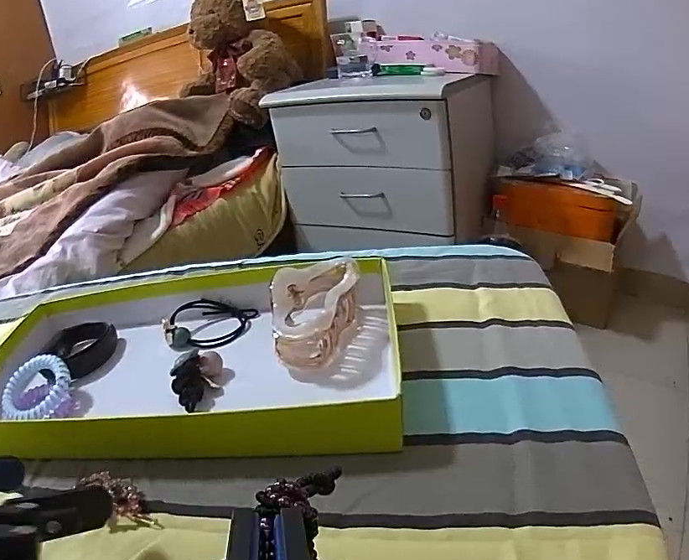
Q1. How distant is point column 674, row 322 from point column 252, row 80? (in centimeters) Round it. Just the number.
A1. 122

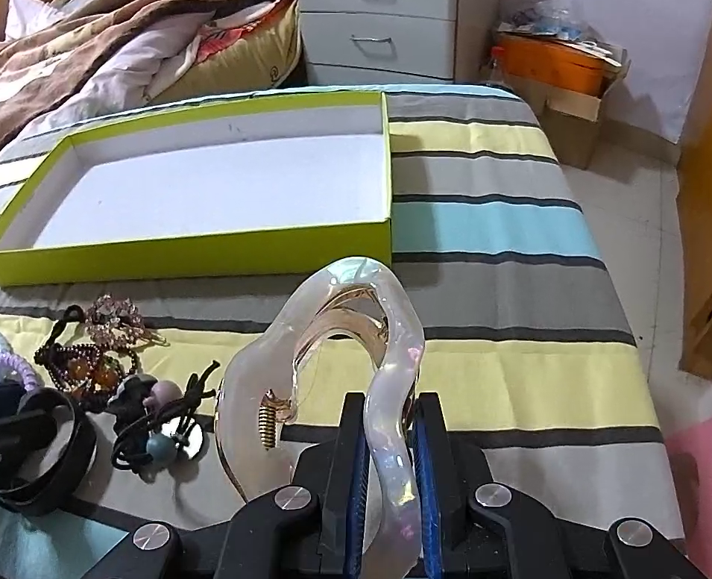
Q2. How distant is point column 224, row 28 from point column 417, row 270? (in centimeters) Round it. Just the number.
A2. 96

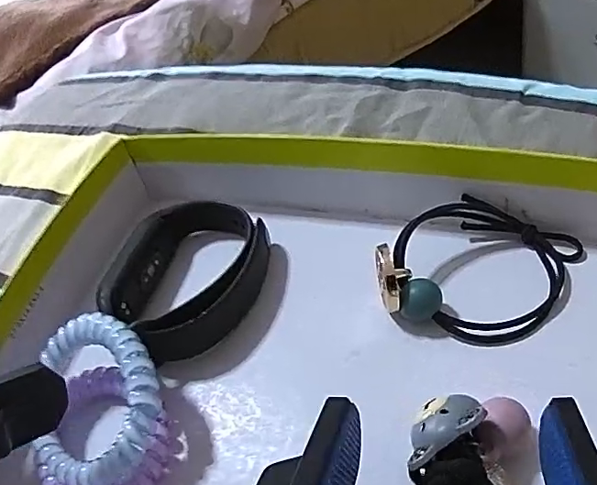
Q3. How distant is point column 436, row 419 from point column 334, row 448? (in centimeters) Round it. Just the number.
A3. 4

